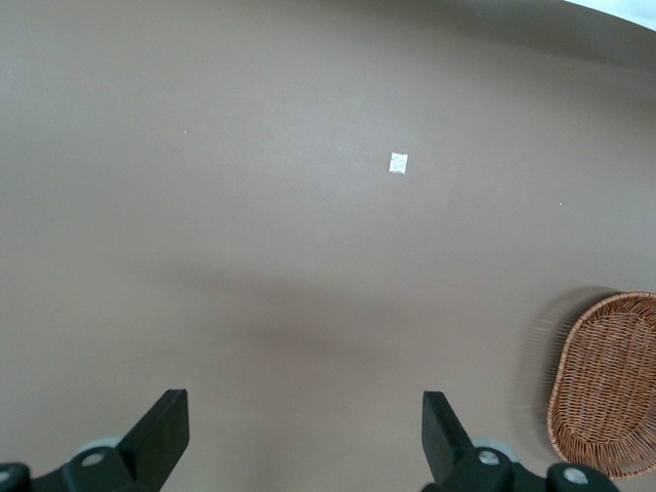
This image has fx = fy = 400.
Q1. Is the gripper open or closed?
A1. The gripper is open, with its two jaws spread wide apart.

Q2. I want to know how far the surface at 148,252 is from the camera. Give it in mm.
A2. 587 millimetres

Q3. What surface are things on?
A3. They are on a plain, smooth greyish-beige surface.

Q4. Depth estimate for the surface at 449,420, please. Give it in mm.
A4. 117 millimetres

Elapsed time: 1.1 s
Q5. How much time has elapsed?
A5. The elapsed time is 1.1 s.

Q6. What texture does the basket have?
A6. Woven, like wicker

